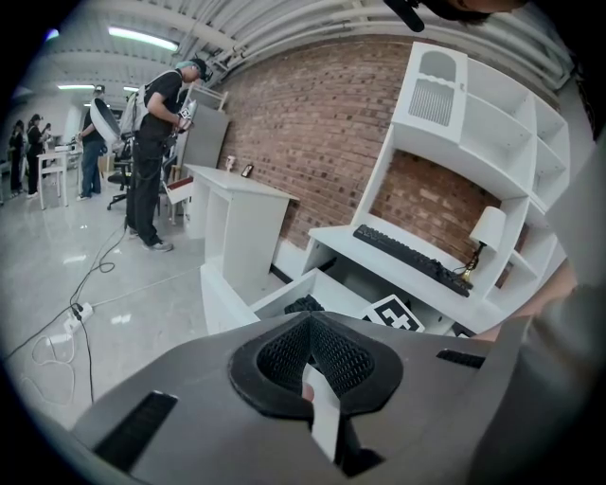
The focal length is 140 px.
[INFO] more remote of pixel (277, 273) and the umbrella at (304, 305): Pixel (277, 273).
[INFO] pixel (362, 115) distance to camera: 78.3 cm.
[INFO] distance camera to pixel (205, 158): 158.2 cm.
